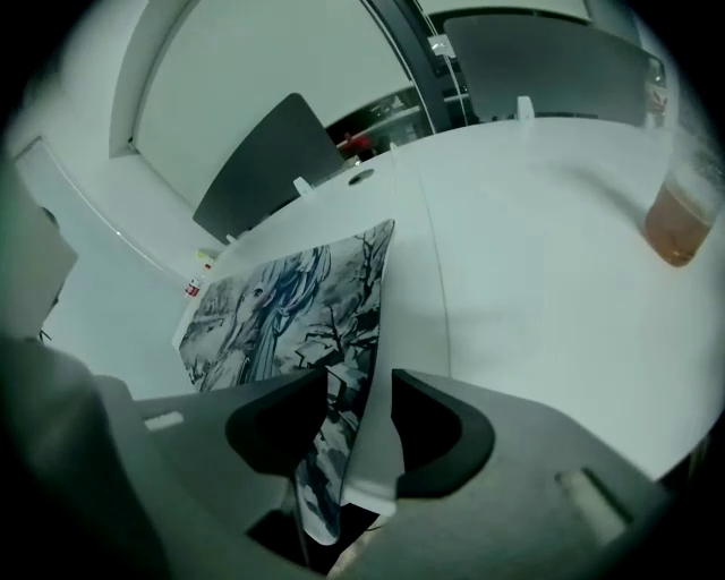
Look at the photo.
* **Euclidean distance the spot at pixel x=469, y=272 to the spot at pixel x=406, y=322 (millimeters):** 61
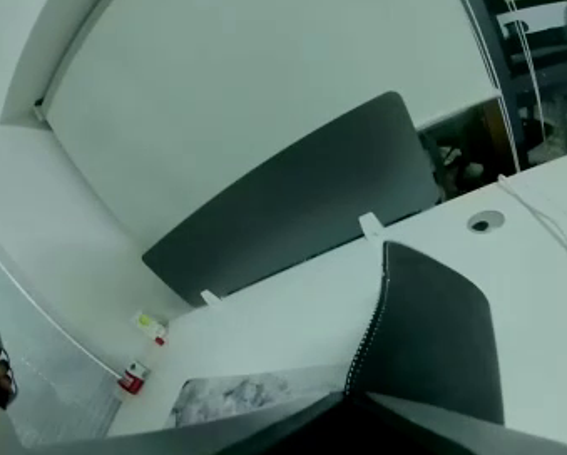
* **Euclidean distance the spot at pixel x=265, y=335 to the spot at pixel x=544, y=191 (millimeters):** 600
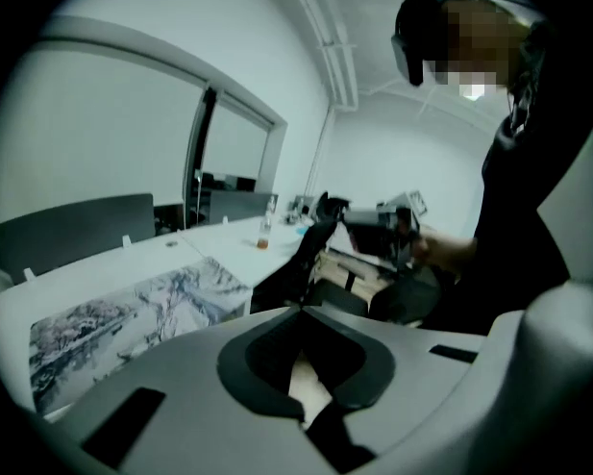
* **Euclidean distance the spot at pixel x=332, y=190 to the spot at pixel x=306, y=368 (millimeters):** 2491
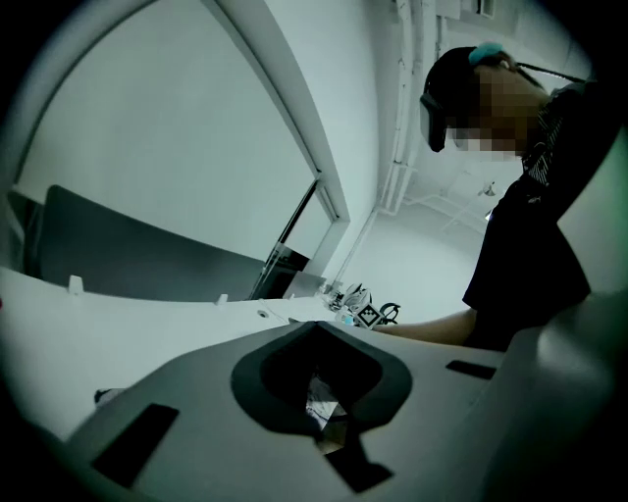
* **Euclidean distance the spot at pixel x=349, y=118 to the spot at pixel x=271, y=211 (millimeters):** 833
